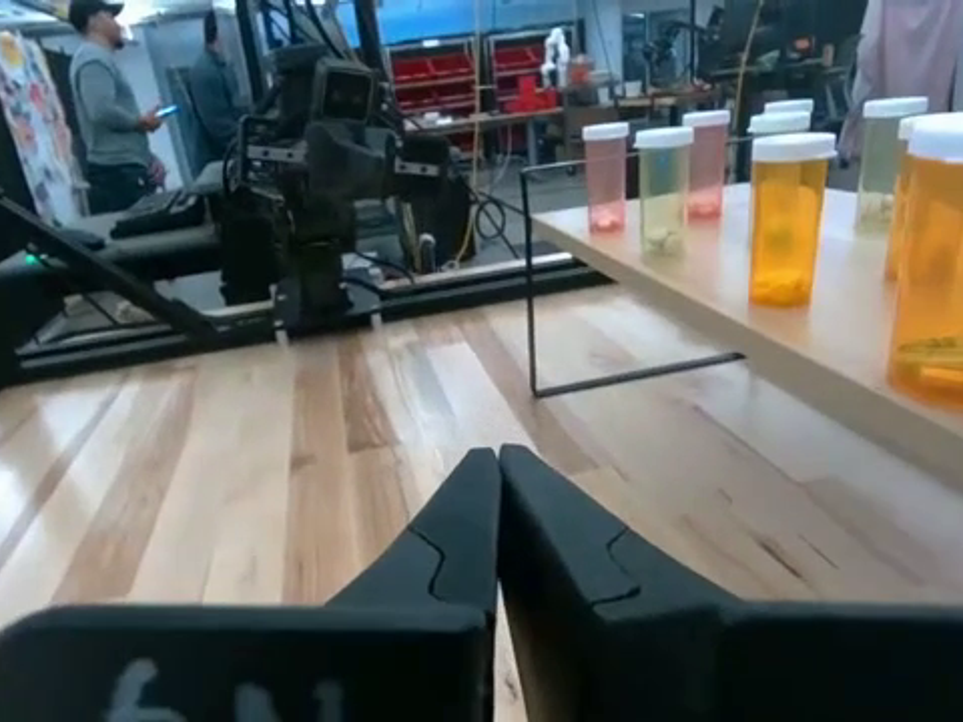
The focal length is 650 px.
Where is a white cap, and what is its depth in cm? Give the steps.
Location: (795, 147)
Edges: (753, 147), (835, 147)
Apparent span = 835 - 753 = 82 px
Real span: about 2.8 cm
Distance from the camera = focal length * real span / apparent span = 650 * 2.8 / 82 = 22.2 cm
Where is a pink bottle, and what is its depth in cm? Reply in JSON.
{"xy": [711, 123], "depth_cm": 38.8}
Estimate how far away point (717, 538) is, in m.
0.334
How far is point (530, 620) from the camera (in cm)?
8.1
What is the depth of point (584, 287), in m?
0.712
